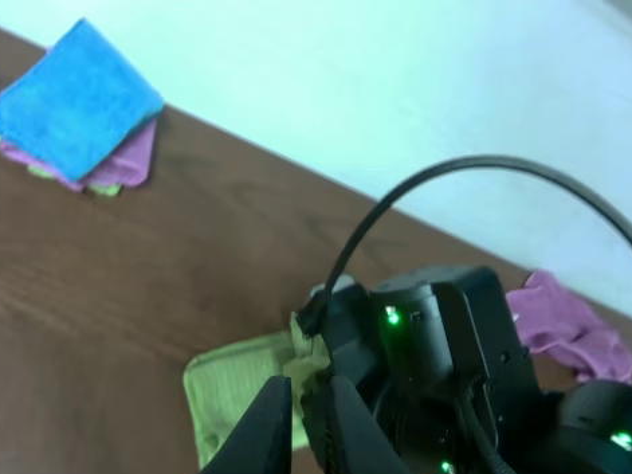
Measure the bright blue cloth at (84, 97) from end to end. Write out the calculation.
Actual size ≈ 13.6 cm
Edges: (26, 151), (125, 60)
Apparent size = √((125 − 26)² + (151 − 60)²) = 134 px
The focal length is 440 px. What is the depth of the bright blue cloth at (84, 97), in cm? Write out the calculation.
Depth = focal length × actual size / apparent size = 440 × 13.6 / 134 = 44.7 cm
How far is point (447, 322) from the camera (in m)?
0.222
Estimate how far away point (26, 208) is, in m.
0.434
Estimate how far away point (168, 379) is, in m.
0.406
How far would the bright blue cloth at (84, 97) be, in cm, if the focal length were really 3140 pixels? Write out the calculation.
Depth = focal length × actual size / apparent size = 3140 × 13.6 / 134 = 318.7 cm
